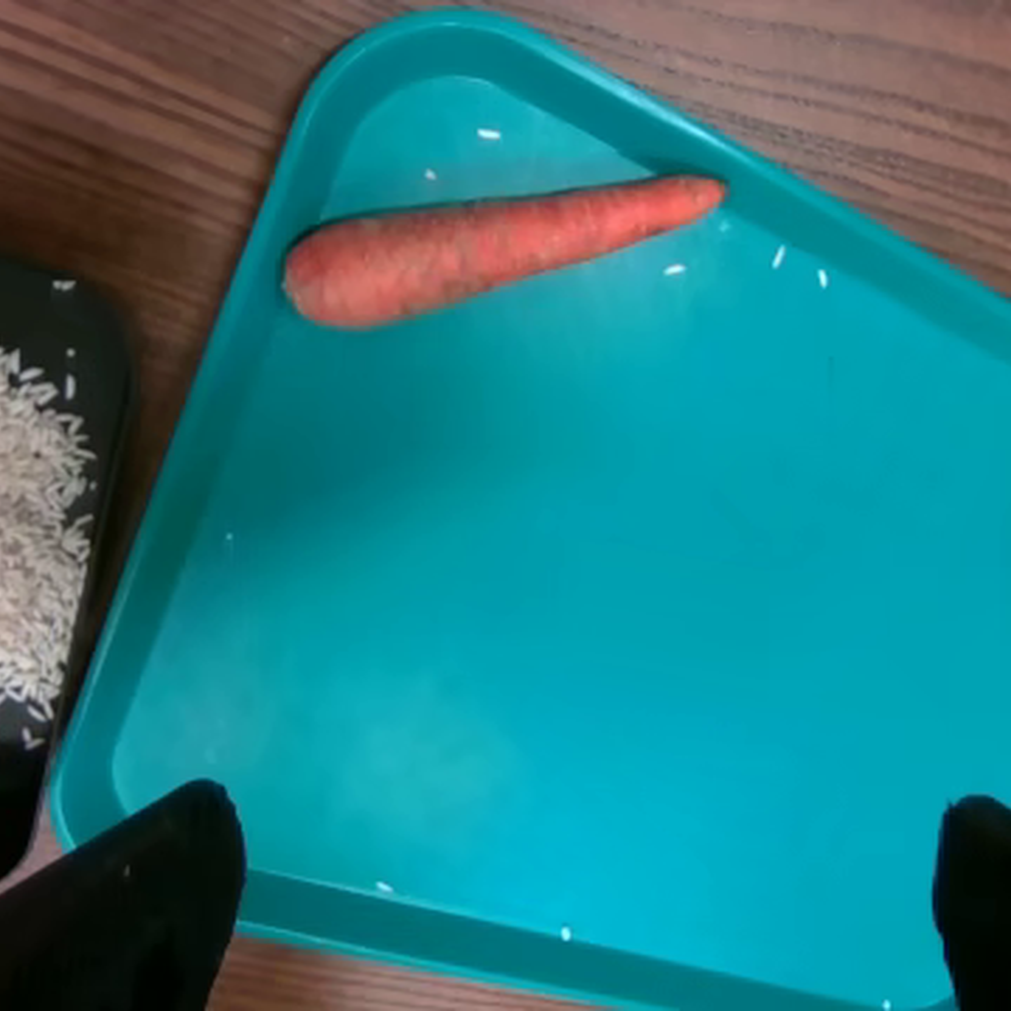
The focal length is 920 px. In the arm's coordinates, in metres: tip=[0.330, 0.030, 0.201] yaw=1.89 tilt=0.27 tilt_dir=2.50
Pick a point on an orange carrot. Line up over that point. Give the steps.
Orange carrot: pixel (492, 242)
Where the gripper would land: (442, 426)
Offset right in the image ≈ 0.014 m
Offset up in the image ≈ 0.055 m
Image right, in the arm's axes = (cos(yaw), sin(yaw)) = (cos(1.89), sin(1.89)) = (-0.314, 0.949)
Image up, in the arm's axes = (-sin(yaw), cos(yaw)) = (-0.949, -0.314)
Move = offset right × image right + offset up × image up = 0.014 × (-0.314, 0.949) + 0.055 × (-0.949, -0.314) = (-0.057, -0.004) m
Goal = tip + move = (0.330, 0.030) + (-0.057, -0.004) = (0.273, 0.026) m
Length of the move = √((-0.057)² + (-0.004)²) = 0.057 m
Lined up before the move (within 0.02 m)? 0.057 ≥ 0.02, so no
